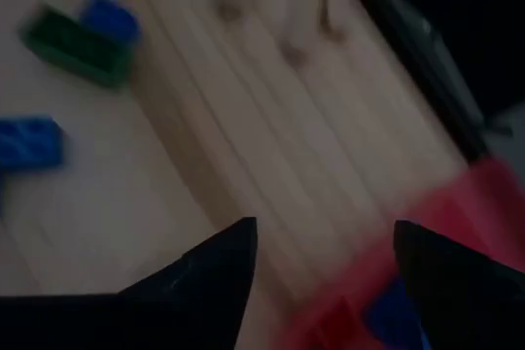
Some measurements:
How far vertically does the blue brick @ 25,136 sit from the gripper's forward line, in the gripper's own frame (millimeters)? Leave out the unit. Positive means up.

7

Compute the distance along the gripper's forward axis from the finger tips to the blue brick @ 25,136. In millimeters, please. Leave out the unit.

109

How far do the fingertips need to slide left or right to match up with the blue brick @ 25,136 (millimeters)? Leave out the unit. Positive means right.

-194

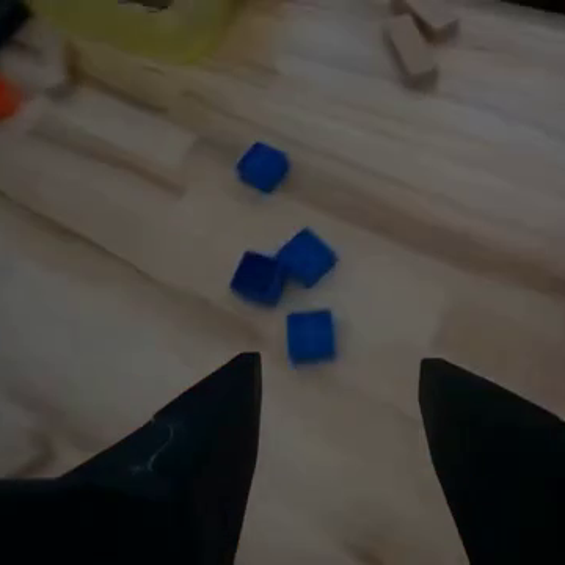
How far vertically does the tan wooden block @ 413,55 sit from the gripper's forward line, in the gripper's own frame (millimeters)? Leave out the unit. Positive means up.

88

Compute the distance along the gripper's forward axis from the finger tips to the tan wooden block @ 413,55. In millimeters, please. Leave out the unit.

409

How far do the fingertips need to slide left or right to match up with the small blue brick @ 264,165 (millimeters)? Leave out the unit. Positive means right.

-38

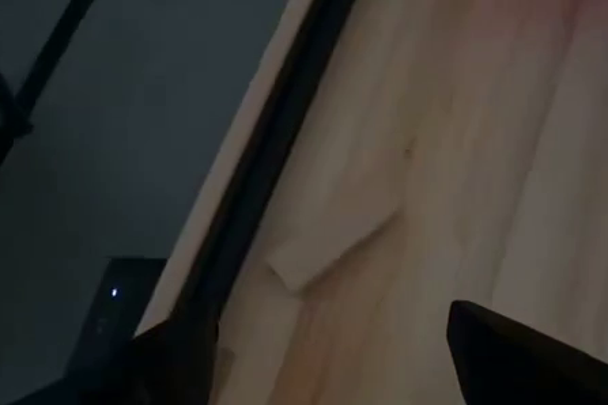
Compute the distance along the gripper's forward axis from the finger tips to the wooden block @ 361,212. In millimeters, please. Leave out the unit.

138

How far do the fingertips need to slide left or right to match up with the wooden block @ 361,212 (millimeters)? Leave out the unit. Count right as positive.

23

